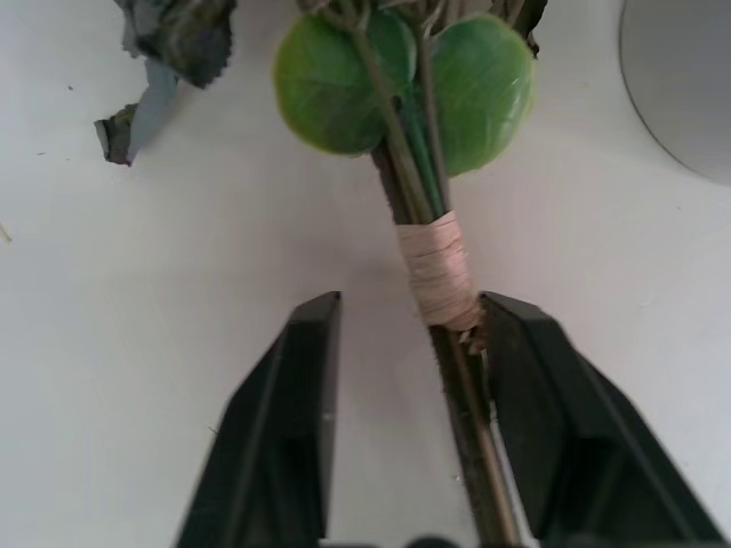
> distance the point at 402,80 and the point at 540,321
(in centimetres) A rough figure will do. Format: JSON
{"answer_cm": 5}
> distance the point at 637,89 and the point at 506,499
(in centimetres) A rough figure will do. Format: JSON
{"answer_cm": 10}
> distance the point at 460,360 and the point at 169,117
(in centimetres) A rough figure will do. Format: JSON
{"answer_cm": 8}
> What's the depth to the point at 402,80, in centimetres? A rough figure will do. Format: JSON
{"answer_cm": 8}
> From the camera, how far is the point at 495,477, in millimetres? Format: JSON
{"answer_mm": 94}
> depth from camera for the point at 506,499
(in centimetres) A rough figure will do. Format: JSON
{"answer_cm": 9}
